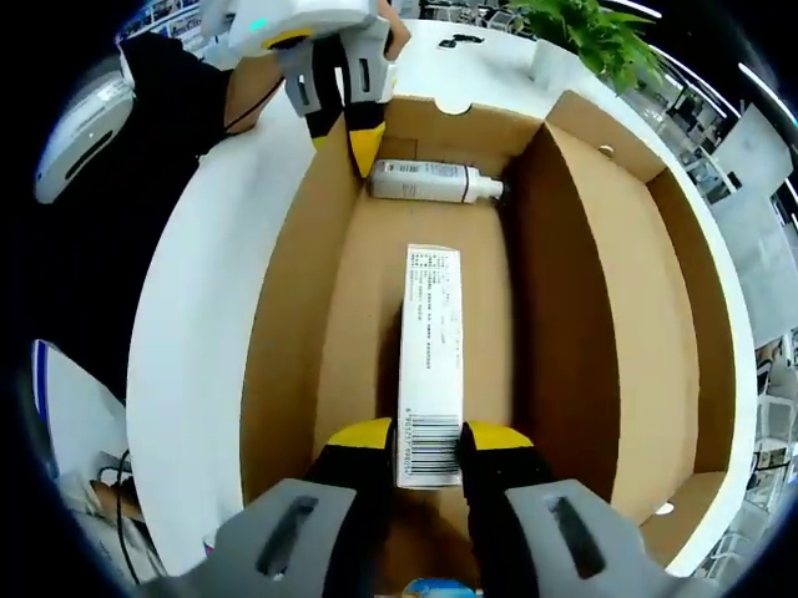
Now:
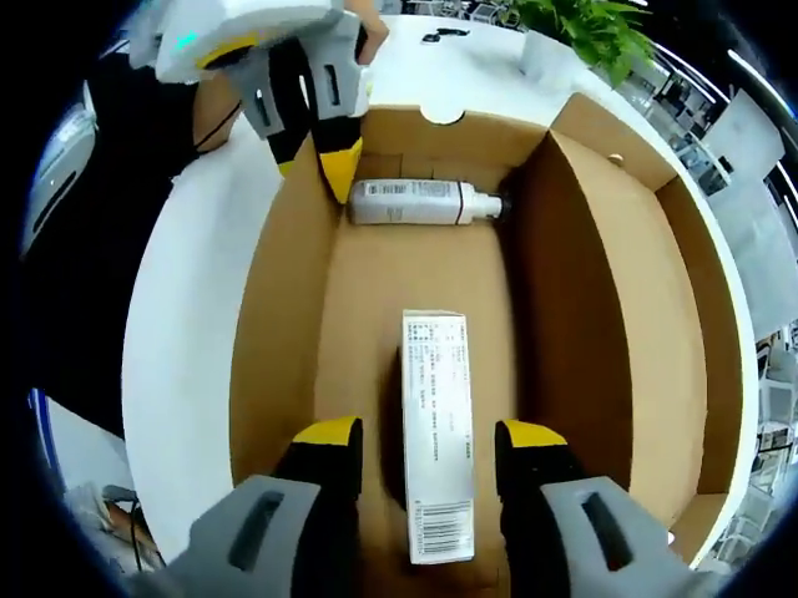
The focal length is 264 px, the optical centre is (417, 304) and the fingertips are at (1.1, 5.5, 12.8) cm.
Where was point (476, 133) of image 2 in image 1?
[482, 124]
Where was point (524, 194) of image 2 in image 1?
[522, 180]
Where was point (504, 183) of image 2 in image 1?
[505, 171]
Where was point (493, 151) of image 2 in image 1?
[496, 140]
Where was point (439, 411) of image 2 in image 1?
[433, 323]
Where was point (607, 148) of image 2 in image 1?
[599, 141]
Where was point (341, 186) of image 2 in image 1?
[364, 161]
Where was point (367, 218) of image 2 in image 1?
[385, 192]
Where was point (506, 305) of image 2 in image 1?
[504, 281]
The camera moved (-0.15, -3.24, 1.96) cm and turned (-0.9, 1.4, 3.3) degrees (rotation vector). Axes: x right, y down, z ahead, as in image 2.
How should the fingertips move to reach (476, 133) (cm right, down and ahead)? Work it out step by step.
In image 1: (482, 124)
Lens distortion: too large to triangulate
Depth ≈ 14.7 cm
Right of the camera ≈ 4.0 cm
Down from the camera ≈ -11.5 cm
From the fingertips = (right, down, depth) - fingertips = (4.0, -11.5, 14.7) - (1.1, 5.5, 12.8) = (2.9, -17.0, 1.9) cm
If I closed now, would that point be between the fingertips? no
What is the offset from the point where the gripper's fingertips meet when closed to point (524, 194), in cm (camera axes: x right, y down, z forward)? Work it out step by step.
In image 1: (522, 180)
Lens distortion: too large to triangulate
Depth ≈ 18.1 cm
Right of the camera ≈ 8.3 cm
Down from the camera ≈ -8.6 cm
From the fingertips = (right, down, depth) - fingertips = (8.3, -8.6, 18.1) - (1.1, 5.5, 12.8) = (7.2, -14.1, 5.3) cm
If I closed now, would that point be between the fingertips? no
